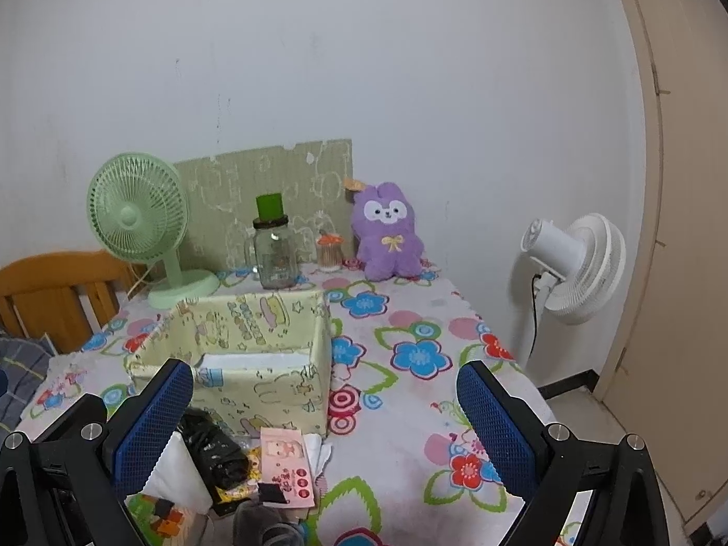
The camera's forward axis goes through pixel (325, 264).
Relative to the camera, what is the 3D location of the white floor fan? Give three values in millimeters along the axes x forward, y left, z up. 588, -591, 5
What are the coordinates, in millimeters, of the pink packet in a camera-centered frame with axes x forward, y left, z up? 232, 31, -161
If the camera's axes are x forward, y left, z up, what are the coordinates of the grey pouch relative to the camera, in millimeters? 163, 41, -182
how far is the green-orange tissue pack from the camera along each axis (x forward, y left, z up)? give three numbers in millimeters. 175, 123, -203
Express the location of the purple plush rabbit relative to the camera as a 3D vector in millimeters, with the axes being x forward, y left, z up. 628, -125, 77
